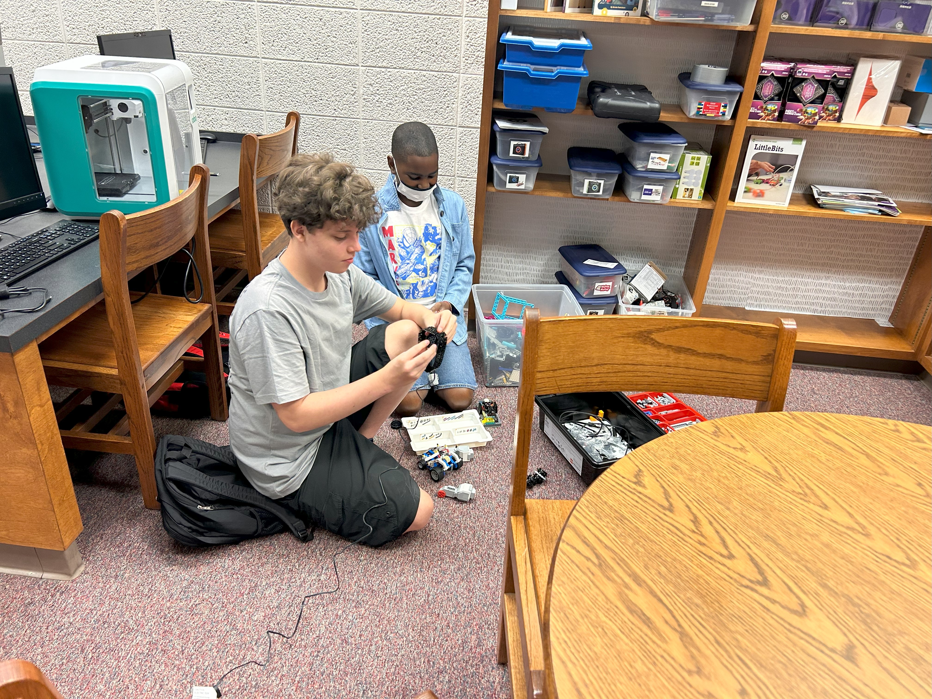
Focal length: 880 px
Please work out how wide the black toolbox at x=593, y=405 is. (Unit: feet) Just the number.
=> 1
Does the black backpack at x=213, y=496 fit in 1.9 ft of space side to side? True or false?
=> True.
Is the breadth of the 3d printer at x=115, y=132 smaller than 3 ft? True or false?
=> True.
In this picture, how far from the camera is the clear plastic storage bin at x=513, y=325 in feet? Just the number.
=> 10
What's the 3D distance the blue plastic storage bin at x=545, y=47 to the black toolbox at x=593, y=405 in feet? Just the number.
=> 4
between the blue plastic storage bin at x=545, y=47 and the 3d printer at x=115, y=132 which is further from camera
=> blue plastic storage bin
